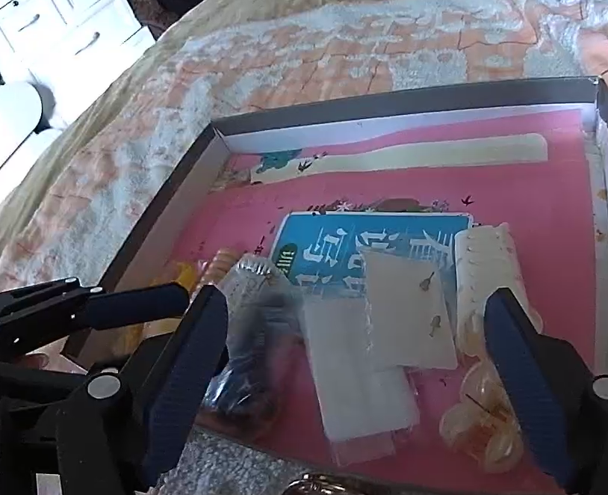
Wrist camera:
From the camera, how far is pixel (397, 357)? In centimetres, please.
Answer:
19.0 cm
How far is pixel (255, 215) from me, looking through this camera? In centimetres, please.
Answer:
32.0 cm
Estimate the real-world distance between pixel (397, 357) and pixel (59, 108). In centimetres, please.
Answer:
149.2 cm
